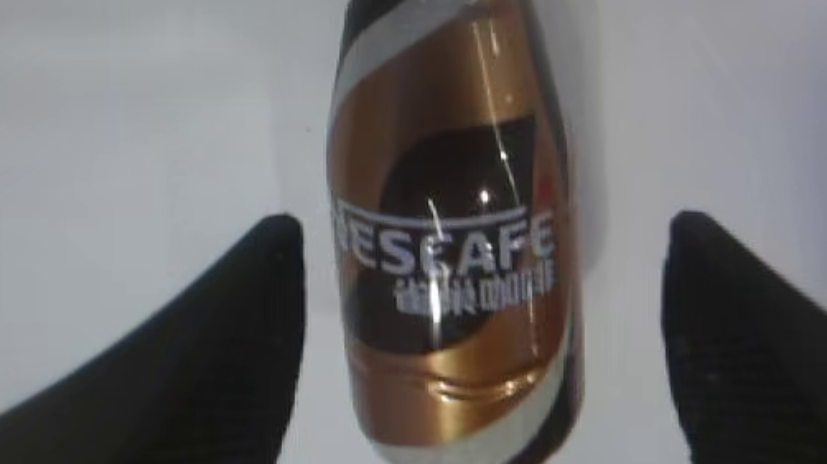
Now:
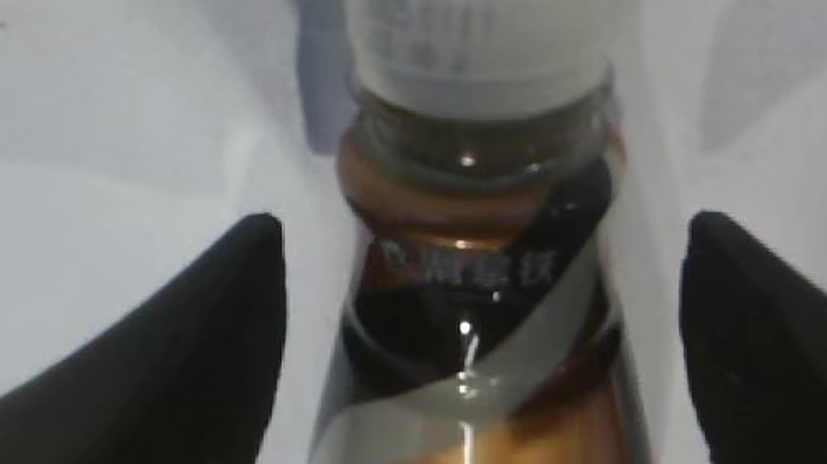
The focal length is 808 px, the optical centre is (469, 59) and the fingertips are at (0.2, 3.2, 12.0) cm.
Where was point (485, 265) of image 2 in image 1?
out of view
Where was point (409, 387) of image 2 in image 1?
[388, 8]
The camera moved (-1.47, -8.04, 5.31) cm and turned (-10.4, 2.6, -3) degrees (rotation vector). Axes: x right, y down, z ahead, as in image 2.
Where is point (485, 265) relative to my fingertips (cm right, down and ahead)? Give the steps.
In image 1: out of view, so can't triangulate
Estimated depth ≈ 9.3 cm
Right of the camera = (x - centre x) · depth / focal length = (485 - 469) · 9.3 / 808 = 0.2 cm
Down from the camera = (y - centre y) · depth / focal length = (265 - 59) · 9.3 / 808 = 2.4 cm
From the fingertips = (right, down, depth) - fingertips = (0.2, 2.4, 9.3) - (0.2, 3.2, 12.0) = (0.0, -0.8, -2.7) cm
Between the fingers? maybe
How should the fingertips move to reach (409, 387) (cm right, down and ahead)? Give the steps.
In image 1: (388, 8)
Lens distortion: small
With the camera's turn undone = (388, 8) rotated by (10.4, -2.6, 3) degrees = (355, -149)
Parallax in y = -149 - 387 = -536 px
Pixels from centre = -149 - 59 = -208 px
Depth = (focal length · move down - pixels from centre · move ahead) / parallax = (808 · (-8.04) - (-208) · 5.31) / (-536) = (-6496.32 - (-1104.48)) / (-536) = -5391.84 / (-536) = 10.1 cm
Right of the camera = (x - centre x) · depth / focal length = (409 - 469) · 10.1 / 808 = -0.8 cm
Down from the camera = (y - centre y) · depth / focal length = (387 - 59) · 10.1 / 808 = 4.1 cm
From the fingertips = (right, down, depth) - fingertips = (-0.8, 4.1, 10.1) - (0.2, 3.2, 12.0) = (-1.0, 0.9, -1.9) cm
Between the fingers? yes
